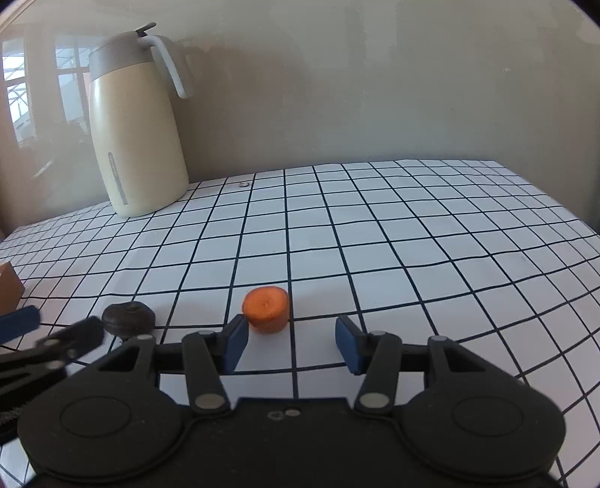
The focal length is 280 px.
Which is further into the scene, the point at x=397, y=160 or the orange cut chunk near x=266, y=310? point at x=397, y=160
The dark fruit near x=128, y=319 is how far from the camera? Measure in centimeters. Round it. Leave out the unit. 16
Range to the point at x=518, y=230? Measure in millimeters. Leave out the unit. 239
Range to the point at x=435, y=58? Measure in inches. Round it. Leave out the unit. 13
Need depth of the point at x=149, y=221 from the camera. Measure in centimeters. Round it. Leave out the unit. 34
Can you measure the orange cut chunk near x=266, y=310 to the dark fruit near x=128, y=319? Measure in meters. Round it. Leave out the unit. 0.10
